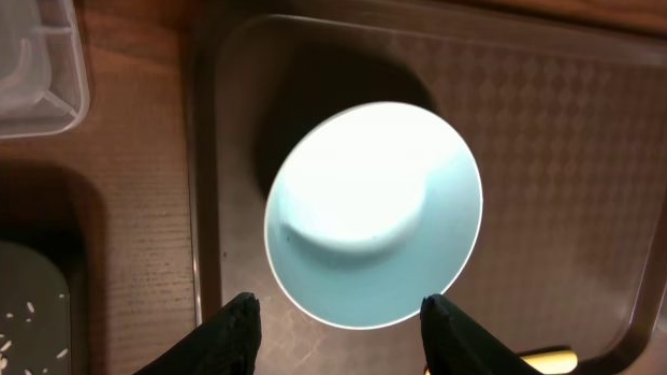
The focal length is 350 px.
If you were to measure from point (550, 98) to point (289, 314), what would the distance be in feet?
0.78

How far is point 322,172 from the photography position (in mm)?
208

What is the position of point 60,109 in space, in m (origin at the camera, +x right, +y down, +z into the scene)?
(-0.128, -0.037, 0.165)

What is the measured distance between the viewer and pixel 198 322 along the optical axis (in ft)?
0.70

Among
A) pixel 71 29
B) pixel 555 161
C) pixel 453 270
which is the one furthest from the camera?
pixel 555 161

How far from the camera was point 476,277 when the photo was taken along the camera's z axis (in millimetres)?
266

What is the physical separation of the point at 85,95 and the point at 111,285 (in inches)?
4.00

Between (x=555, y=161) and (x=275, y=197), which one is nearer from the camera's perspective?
(x=275, y=197)

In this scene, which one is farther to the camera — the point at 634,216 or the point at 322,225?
the point at 634,216

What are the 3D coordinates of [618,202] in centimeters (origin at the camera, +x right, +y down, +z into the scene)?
(24.7, 1.3, 29.4)

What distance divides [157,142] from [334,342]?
17.1 centimetres

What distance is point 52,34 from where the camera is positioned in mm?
159

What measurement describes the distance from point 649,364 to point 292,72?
47.3cm

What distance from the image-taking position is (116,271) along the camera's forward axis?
0.631 ft

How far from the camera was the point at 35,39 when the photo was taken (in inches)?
6.18

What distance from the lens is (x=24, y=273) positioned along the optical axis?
0.18 meters

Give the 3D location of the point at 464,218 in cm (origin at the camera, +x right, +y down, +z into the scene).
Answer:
(7.6, 1.8, 20.1)

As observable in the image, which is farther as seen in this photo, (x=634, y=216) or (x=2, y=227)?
(x=634, y=216)

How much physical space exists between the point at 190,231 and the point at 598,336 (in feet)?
1.24

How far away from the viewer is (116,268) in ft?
0.63

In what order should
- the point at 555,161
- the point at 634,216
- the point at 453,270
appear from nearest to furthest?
the point at 453,270 → the point at 555,161 → the point at 634,216

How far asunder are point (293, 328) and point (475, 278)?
142mm

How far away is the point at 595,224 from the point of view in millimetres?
292
